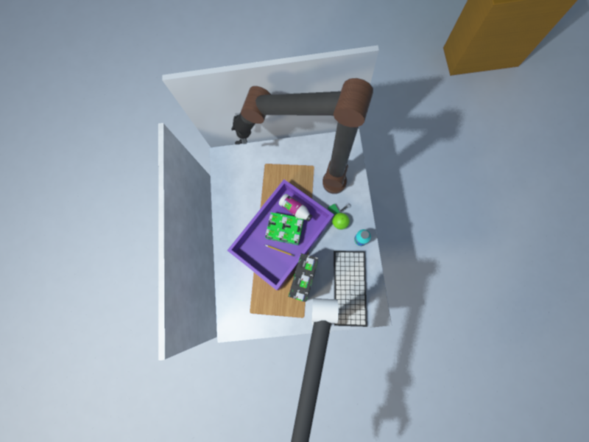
[request] I'd like the distance from the camera to the box located at 303,278. In feet, please.
[reply] 3.6 ft
[request] So how far away from us is the bottle located at 294,208 in this picture, in feet?
[reply] 4.2 ft
[request] Please tell me the depth of the keyboard located at 350,287 as seen from the camera. In feet, please.
[reply] 4.2 ft
[request] Guess how far the point at 277,215 is from the lens. In feet, please.
[reply] 4.3 ft
[request] Of the point at 364,241 and the point at 185,52, which one is farther from the camera?
[reply] the point at 185,52
[request] Along the viewing direction, how far away is the point at 304,289, in feet?
[reply] 3.6 ft
